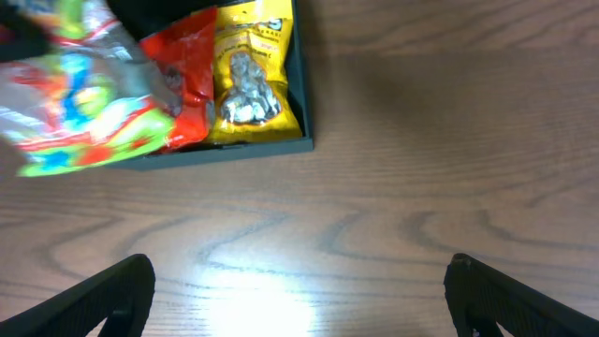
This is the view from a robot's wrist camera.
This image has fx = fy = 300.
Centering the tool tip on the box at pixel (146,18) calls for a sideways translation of 175 mm left.
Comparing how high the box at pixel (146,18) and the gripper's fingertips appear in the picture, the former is higher.
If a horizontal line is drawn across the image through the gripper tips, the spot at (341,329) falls below it.
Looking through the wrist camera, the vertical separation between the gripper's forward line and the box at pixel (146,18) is 83 mm up.
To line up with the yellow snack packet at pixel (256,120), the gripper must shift left.
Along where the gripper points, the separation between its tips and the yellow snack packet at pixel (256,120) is 227 mm.
